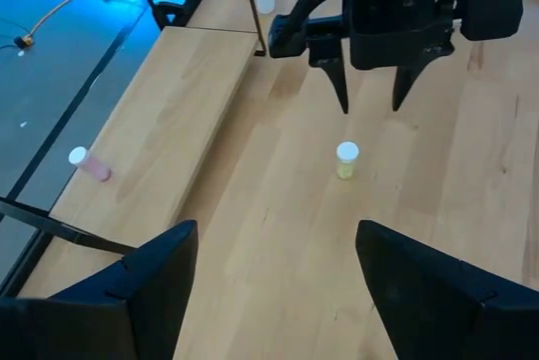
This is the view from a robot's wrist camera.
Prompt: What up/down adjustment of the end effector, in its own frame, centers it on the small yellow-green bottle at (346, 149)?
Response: 4.4 centimetres down

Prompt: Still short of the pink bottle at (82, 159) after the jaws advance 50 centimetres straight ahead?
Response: No

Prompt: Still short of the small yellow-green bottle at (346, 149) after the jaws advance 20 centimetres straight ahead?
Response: Yes

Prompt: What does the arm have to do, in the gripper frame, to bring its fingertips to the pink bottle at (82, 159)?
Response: 23.7 centimetres left, 6.5 centimetres down, 32.8 centimetres forward

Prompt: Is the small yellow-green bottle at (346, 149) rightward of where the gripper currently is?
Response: Yes

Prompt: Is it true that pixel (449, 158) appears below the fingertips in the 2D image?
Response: No

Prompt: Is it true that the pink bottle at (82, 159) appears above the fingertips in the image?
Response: Yes

